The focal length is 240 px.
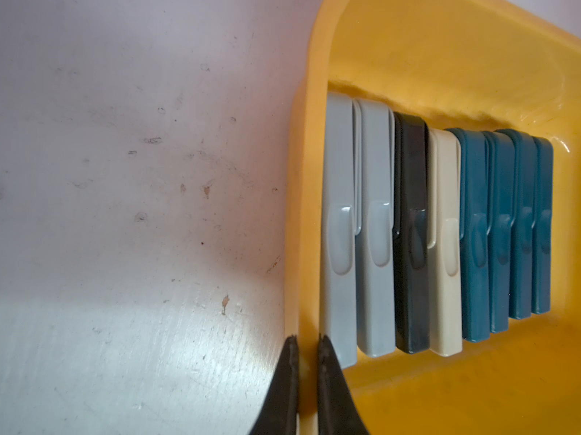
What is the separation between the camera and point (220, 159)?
0.461 ft

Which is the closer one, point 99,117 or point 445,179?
point 99,117

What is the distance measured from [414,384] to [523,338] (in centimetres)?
14.2

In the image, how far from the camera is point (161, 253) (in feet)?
0.44

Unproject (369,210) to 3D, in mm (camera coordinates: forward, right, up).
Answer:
(140, 47, 4)

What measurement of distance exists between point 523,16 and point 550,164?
0.481 ft

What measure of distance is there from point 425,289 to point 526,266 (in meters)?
0.12

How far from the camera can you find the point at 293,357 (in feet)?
0.27

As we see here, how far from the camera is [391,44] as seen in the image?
132 mm

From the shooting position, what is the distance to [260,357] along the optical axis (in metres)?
0.15

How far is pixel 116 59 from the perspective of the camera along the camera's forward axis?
12.3cm

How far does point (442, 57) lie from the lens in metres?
0.14

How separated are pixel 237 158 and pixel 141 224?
0.06 meters

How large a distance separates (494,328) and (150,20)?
0.30 metres

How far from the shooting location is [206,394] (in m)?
0.14

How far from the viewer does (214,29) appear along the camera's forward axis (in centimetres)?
13.5

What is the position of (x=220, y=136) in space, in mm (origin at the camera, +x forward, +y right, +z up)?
(140, -39, 43)

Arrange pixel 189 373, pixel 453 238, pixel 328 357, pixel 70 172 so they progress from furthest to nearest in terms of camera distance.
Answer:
1. pixel 453 238
2. pixel 189 373
3. pixel 70 172
4. pixel 328 357

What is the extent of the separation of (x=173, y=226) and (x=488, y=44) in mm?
200

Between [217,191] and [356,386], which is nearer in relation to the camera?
[217,191]

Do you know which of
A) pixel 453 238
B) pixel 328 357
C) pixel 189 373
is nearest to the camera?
pixel 328 357

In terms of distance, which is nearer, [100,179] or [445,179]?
[100,179]

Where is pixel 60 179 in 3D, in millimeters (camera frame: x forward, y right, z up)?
(119, -106, 17)
